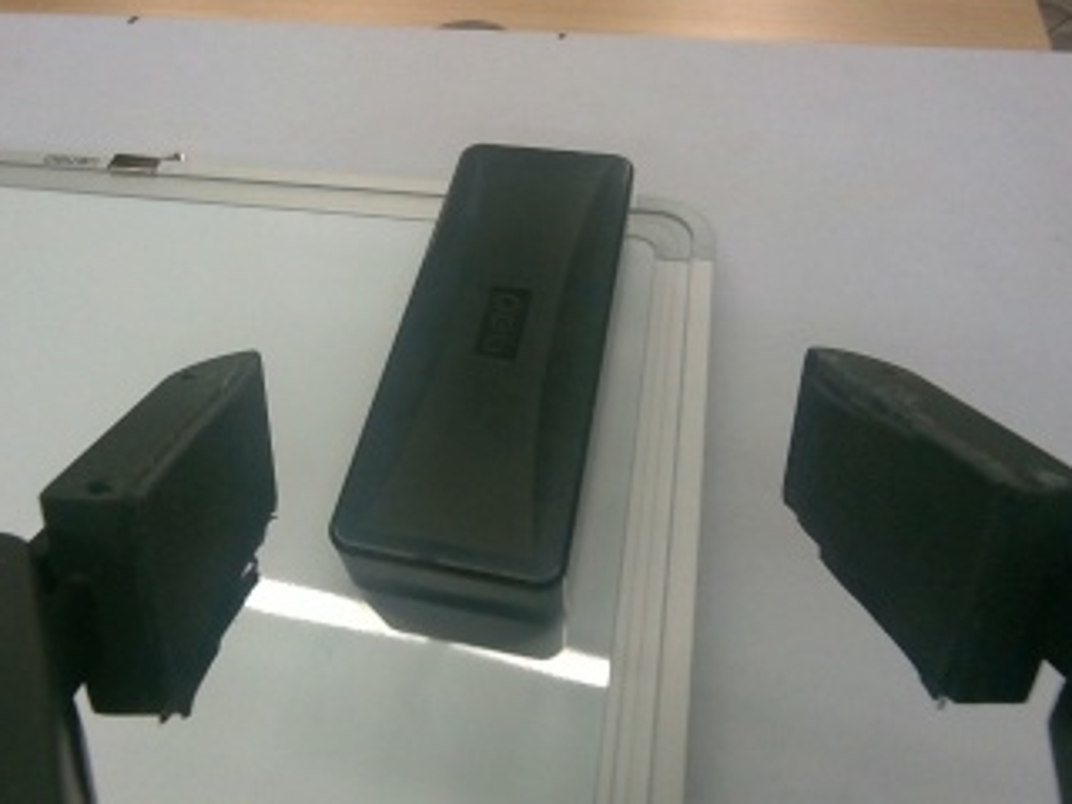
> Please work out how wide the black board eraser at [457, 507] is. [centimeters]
Approx. 5 cm.
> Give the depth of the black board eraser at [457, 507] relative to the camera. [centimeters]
Approx. 15 cm.
